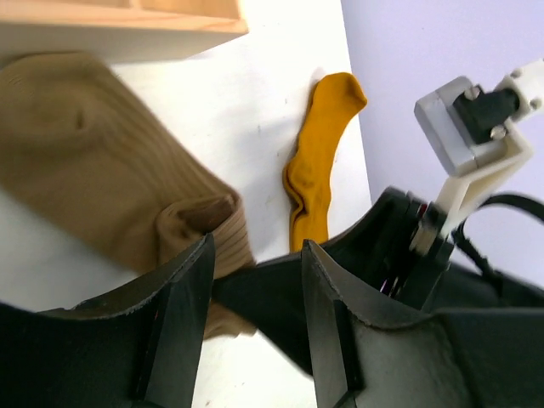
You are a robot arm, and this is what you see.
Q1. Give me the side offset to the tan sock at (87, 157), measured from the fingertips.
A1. Best guess: 0.079 metres to the left.

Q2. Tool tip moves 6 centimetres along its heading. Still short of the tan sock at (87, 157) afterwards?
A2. No.

